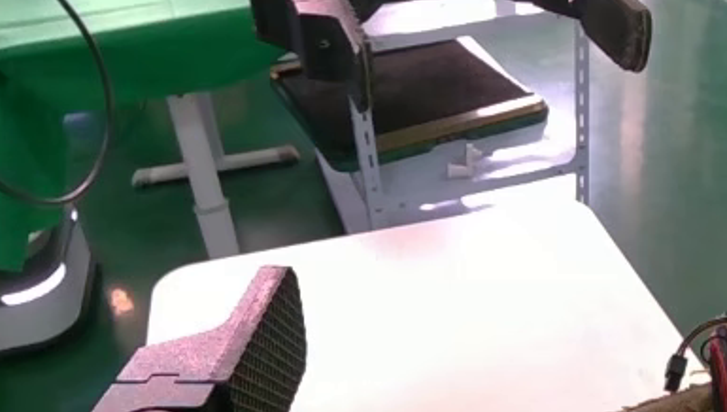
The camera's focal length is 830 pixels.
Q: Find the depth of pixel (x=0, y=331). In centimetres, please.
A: That's 170.7cm.
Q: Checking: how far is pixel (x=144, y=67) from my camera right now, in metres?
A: Estimated at 1.266m.
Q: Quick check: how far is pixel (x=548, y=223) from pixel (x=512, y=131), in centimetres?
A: Around 69.0cm, point to point.
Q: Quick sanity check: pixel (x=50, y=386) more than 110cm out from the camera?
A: Yes
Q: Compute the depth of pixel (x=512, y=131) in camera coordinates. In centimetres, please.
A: Somewhere near 169.1cm.
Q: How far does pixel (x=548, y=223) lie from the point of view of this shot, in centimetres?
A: 102.8cm or so.
